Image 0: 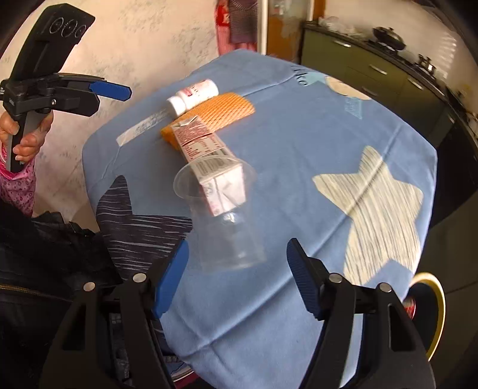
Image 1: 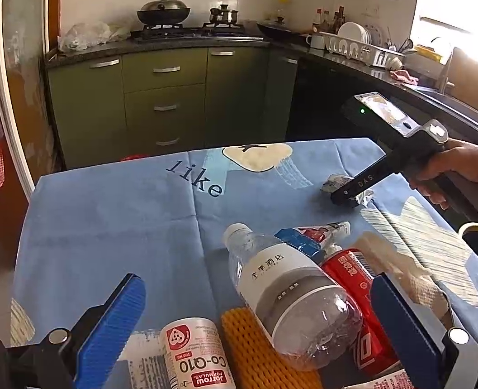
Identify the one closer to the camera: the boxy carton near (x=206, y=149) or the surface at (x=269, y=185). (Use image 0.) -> the boxy carton near (x=206, y=149)
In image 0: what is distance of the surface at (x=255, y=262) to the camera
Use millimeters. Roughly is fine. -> 170mm
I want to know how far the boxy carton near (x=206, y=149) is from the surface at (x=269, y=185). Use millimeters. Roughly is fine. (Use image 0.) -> 88mm
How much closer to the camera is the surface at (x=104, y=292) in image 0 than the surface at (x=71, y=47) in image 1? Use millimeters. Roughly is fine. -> 1101mm
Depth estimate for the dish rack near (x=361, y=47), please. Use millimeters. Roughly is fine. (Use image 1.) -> 1205mm
